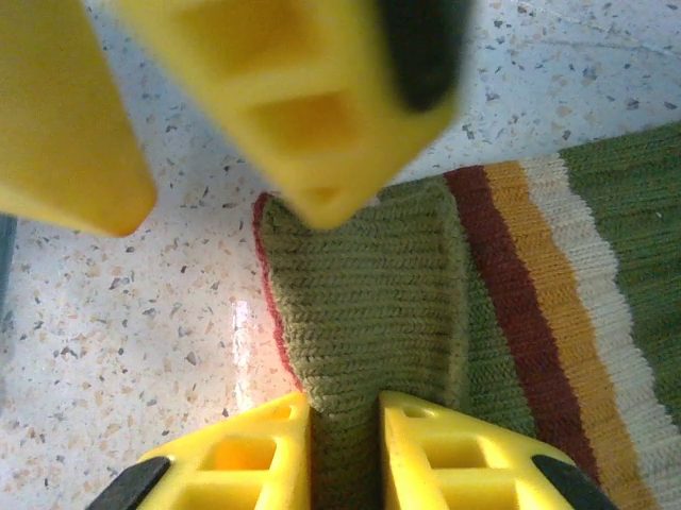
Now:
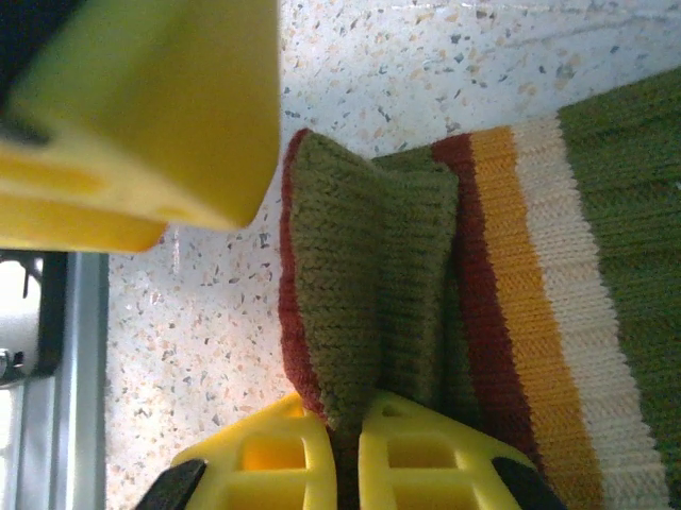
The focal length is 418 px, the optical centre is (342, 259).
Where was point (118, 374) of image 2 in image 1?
[28, 305]
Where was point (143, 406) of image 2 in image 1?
[70, 344]
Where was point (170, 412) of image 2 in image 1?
[119, 351]
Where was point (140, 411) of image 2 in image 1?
[66, 351]
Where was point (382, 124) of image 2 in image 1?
hidden
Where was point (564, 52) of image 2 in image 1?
[590, 58]
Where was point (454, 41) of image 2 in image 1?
[497, 25]
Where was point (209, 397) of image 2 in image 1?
[182, 333]
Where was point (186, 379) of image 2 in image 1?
[148, 312]
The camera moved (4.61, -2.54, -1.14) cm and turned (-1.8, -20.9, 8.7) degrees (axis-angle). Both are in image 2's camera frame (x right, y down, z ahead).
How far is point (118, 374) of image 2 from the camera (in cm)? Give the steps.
In image 1: (28, 305)
Lens distortion: small
Without the rotation = (28, 305) rotated by (1.8, 20.9, -8.7) degrees = (230, 314)
Disparity in x = 230 - 118 = 112 px
Pixels from centre = 230 - 342 = -112 px
Depth = (focal length · move right - pixels from centre · move ahead) / disparity = (418 · 4.61 - (-112) · (-1.14)) / 112 = (1926.98 - 127.68) / 112 = 1799.3 / 112 = 16.1 cm
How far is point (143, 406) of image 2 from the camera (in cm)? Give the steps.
In image 1: (70, 344)
Lens distortion: small
Without the rotation = (70, 344) rotated by (1.8, 20.9, -8.7) degrees = (264, 343)
Disparity in x = 264 - 143 = 121 px
Pixels from centre = 264 - 342 = -78 px
Depth = (focal length · move right - pixels from centre · move ahead) / disparity = (418 · 4.61 - (-78) · (-1.14)) / 121 = (1926.98 - 88.92) / 121 = 1838.06 / 121 = 15.2 cm
